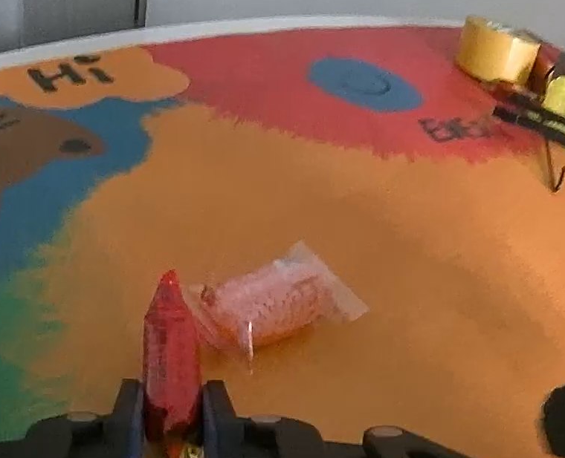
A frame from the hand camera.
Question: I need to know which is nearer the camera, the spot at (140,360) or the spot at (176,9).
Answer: Going with the spot at (140,360).

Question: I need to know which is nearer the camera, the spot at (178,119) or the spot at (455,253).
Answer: Going with the spot at (455,253).

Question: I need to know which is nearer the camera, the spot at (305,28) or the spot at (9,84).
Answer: Going with the spot at (9,84).

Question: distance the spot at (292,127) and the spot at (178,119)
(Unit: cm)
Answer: Best guess: 7 cm.

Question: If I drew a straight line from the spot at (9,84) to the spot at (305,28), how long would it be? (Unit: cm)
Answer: It's about 28 cm.

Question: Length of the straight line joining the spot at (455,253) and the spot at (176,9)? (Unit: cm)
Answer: That's roughly 167 cm.

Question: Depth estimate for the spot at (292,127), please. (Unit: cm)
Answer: That's 34 cm.

